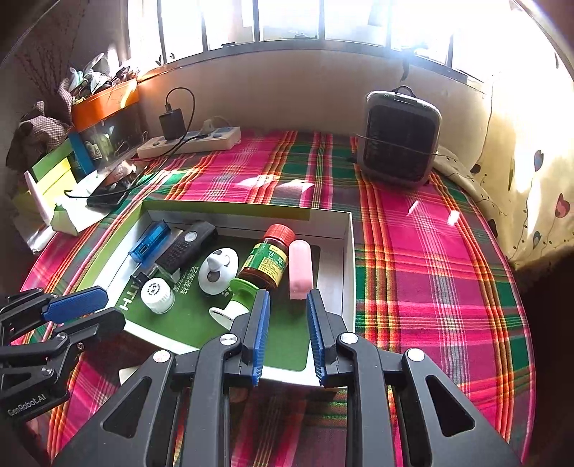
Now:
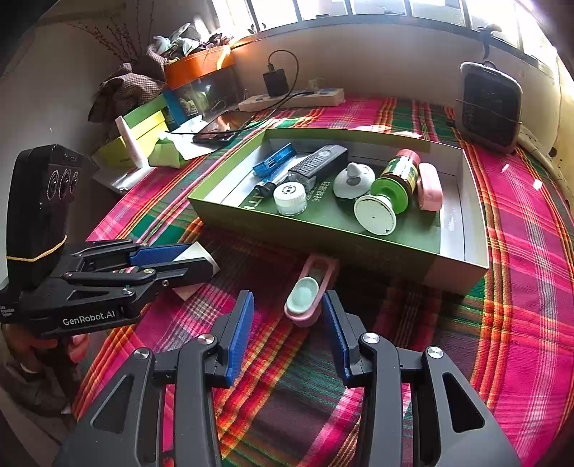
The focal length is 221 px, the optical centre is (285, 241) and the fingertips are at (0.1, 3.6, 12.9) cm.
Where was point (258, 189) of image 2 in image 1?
[133, 279]
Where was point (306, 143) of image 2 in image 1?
[180, 216]
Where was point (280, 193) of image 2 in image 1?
[146, 293]
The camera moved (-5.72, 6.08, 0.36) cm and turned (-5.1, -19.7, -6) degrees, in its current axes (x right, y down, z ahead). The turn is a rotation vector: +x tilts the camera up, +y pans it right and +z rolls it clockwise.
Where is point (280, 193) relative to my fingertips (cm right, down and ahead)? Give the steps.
Match in image 1: (146, 293)
Lens distortion: too large to triangulate
Depth ≈ 18.8 cm
Right of the camera = (x − centre x) × depth ÷ focal length = (280 − 285) × 18.8 ÷ 221 = -0.4 cm
Down from the camera = (y − centre y) × depth ÷ focal length = (193 − 241) × 18.8 ÷ 221 = -4.1 cm
From the fingertips = (right, down, depth) − fingertips = (-0.4, -4.1, 18.8) − (0.1, 3.6, 12.9) = (-0.5, -7.7, 5.9) cm
Between the fingers? no
